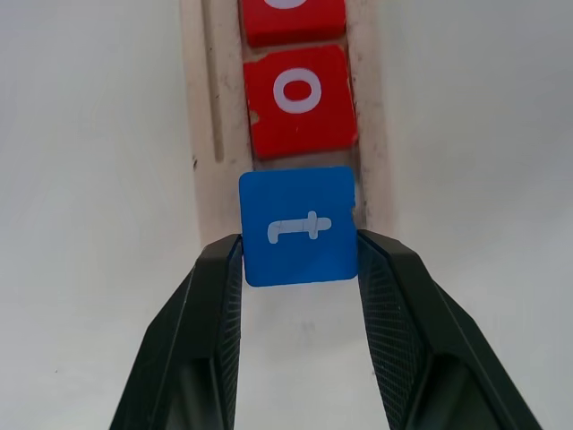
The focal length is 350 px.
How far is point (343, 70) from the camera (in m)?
0.104
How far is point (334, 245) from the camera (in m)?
0.093
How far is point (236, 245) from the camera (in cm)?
9.1
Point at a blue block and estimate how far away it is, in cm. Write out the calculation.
Location: (299, 230)
Endpoints: (295, 169), (303, 282)
Apparent size = sqrt((303 - 295)**2 + (282 - 169)**2) = 113 px
Real size ~ 3.0 cm
Distance = focal length * real size / apparent size = 350 * 3.0 / 113 = 9.3 cm
